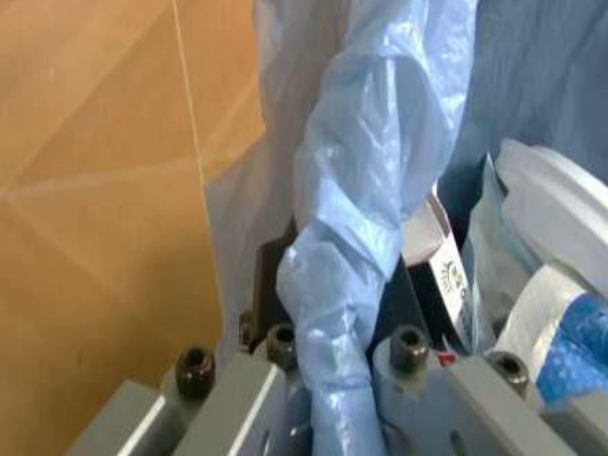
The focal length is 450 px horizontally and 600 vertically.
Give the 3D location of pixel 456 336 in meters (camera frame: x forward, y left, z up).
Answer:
(0.175, -0.059, -0.031)

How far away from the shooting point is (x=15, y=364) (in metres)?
0.379

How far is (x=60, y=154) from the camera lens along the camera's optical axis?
1.501 ft

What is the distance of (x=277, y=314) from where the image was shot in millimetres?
122

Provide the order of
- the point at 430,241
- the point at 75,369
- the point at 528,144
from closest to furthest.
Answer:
the point at 430,241
the point at 528,144
the point at 75,369

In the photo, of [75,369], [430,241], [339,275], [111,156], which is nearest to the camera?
[339,275]

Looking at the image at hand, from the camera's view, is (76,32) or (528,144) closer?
(528,144)

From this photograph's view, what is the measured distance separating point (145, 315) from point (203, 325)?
2.18 inches

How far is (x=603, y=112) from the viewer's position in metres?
0.209

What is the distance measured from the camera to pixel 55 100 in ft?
1.574

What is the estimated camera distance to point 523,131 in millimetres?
213

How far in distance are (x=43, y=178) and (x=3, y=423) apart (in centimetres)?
18.1

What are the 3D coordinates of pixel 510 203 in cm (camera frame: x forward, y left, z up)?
(19.6, -8.9, 0.8)

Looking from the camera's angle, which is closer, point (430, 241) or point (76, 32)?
point (430, 241)

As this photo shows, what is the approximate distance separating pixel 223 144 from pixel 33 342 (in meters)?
0.241

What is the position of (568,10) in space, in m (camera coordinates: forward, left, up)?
(0.193, -0.112, 0.069)

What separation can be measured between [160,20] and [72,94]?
134 millimetres

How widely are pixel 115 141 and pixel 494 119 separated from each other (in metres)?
0.401

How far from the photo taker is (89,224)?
43.7 centimetres

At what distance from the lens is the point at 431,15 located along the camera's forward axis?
0.107 m

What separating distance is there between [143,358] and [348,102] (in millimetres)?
354

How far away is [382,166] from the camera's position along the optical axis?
106mm

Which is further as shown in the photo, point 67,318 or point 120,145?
point 120,145
